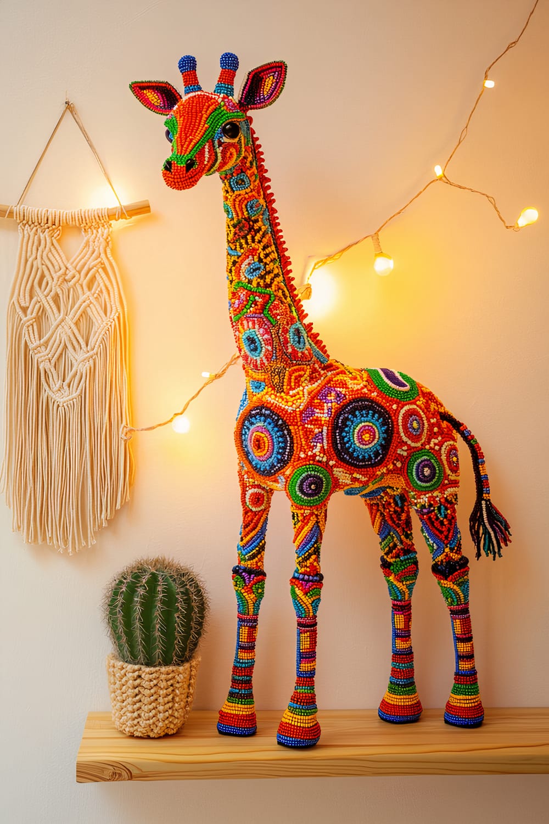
physically larger of the beaded giraffe figurine at (318, 429), the potted cactus at (154, 645) ... The beaded giraffe figurine.
the woven beige planter at (150, 696) - width ... 7 cm.
the beaded giraffe figurine at (318, 429) distance from viewpoint ... 93 cm.
